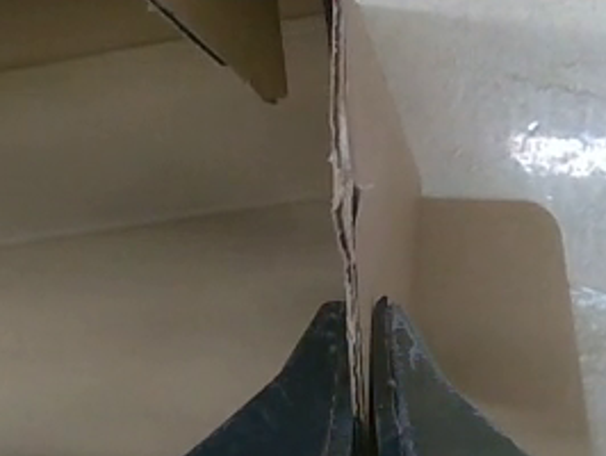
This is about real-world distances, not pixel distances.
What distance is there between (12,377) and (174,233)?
0.235ft

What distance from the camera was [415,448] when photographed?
86 mm

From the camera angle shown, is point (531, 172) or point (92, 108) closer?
point (531, 172)

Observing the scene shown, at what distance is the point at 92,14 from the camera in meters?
0.28

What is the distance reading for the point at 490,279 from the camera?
0.27 meters

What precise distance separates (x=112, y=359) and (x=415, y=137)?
0.390 feet

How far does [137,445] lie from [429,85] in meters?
0.14

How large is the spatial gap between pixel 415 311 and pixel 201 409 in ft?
0.24

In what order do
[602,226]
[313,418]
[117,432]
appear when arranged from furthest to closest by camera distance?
[117,432], [602,226], [313,418]

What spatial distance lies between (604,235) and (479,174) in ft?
0.14

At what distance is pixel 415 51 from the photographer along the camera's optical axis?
0.910 feet

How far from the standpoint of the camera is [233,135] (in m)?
0.29

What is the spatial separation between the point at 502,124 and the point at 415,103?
0.090ft

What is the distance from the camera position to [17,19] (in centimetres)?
28.0

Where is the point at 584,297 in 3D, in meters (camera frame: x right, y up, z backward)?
(0.082, -0.020, -0.257)

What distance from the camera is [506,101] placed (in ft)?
0.88

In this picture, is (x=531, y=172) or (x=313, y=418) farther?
(x=531, y=172)

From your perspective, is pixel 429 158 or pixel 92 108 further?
pixel 92 108

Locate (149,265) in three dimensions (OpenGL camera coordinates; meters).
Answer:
(-0.048, -0.012, -0.290)

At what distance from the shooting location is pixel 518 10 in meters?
0.27

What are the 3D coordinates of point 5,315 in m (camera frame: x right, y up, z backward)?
(-0.096, -0.028, -0.301)

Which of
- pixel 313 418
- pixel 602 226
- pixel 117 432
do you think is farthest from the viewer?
pixel 117 432

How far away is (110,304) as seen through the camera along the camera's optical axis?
293 millimetres
